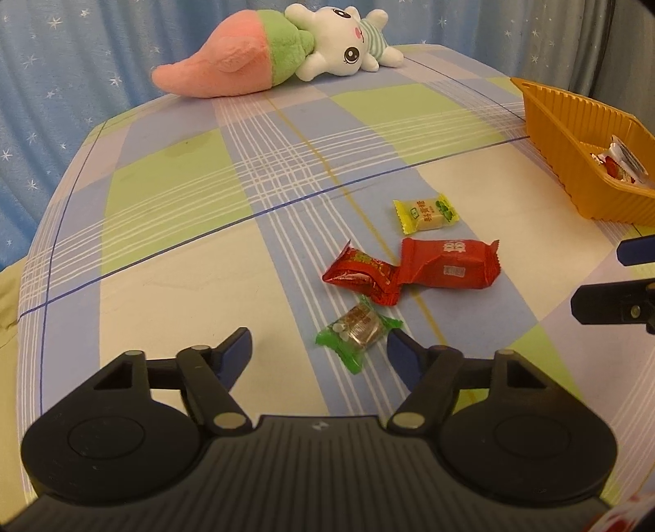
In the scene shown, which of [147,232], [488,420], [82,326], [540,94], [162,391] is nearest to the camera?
[488,420]

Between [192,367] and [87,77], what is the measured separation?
67.8cm

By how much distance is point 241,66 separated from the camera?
327mm

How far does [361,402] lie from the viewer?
15.2 cm

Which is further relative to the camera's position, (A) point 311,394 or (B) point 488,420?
(A) point 311,394

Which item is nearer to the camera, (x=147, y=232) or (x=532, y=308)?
(x=532, y=308)

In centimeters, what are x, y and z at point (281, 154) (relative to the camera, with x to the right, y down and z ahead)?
(-3.8, -10.4, 28.9)

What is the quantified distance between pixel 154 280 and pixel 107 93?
53.6cm

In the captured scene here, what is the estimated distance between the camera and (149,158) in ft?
1.055

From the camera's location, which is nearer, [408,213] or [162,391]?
[162,391]

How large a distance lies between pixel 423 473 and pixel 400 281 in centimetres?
14.1

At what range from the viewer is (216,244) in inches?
8.95

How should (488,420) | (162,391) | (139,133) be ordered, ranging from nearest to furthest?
(488,420) < (162,391) < (139,133)

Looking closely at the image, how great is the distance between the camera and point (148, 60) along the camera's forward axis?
452 millimetres

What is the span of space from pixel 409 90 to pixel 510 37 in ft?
2.072

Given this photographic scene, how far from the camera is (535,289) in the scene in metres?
0.180

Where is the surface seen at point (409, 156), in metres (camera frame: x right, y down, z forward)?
(0.087, -0.100, 0.275)

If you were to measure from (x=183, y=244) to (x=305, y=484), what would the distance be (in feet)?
0.727

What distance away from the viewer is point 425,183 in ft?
0.821

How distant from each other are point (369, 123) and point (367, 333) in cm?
24.8

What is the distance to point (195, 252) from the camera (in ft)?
0.737

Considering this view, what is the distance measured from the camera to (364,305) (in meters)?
0.170

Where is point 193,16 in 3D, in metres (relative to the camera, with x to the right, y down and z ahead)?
(-0.266, -0.514, 0.454)
